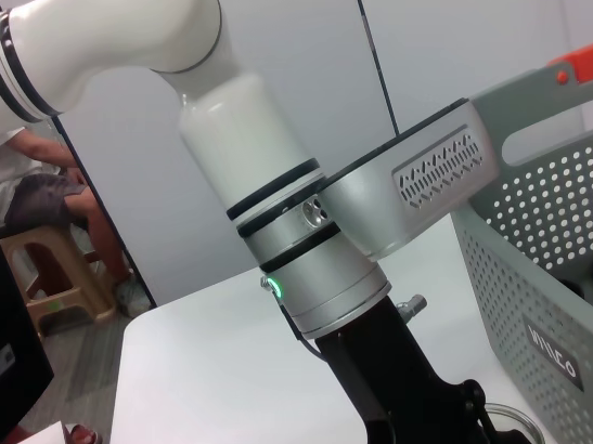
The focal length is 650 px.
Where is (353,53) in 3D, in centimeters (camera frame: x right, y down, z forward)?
(6.9, -20.3, 79.8)

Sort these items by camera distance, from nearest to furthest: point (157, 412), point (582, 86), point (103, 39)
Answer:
point (103, 39)
point (582, 86)
point (157, 412)

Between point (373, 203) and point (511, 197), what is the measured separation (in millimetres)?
238

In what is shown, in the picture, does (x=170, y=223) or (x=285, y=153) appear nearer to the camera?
(x=285, y=153)

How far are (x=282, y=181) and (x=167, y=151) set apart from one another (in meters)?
0.489

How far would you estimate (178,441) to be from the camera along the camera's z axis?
1.838 ft

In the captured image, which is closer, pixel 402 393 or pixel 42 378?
pixel 402 393

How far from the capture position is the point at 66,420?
1.996m

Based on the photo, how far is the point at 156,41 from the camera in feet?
1.149

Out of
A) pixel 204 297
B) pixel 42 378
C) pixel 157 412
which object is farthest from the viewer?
pixel 42 378

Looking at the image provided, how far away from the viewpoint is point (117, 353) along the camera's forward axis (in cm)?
225.7

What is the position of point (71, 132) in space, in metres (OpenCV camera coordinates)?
(-0.268, -0.106, 0.794)

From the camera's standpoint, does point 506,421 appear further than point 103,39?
Yes

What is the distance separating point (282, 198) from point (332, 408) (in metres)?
0.244

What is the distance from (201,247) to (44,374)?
31.7 centimetres

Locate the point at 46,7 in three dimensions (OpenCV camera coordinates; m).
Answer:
(-0.131, -0.113, 0.353)

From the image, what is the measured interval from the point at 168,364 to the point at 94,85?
336 mm

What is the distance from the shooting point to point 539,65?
2.720 ft

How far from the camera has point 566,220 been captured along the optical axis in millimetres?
538

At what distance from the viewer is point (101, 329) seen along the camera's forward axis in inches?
96.73

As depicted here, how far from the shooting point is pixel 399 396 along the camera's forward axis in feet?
1.159

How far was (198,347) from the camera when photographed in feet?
2.247

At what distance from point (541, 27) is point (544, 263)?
39.0 cm
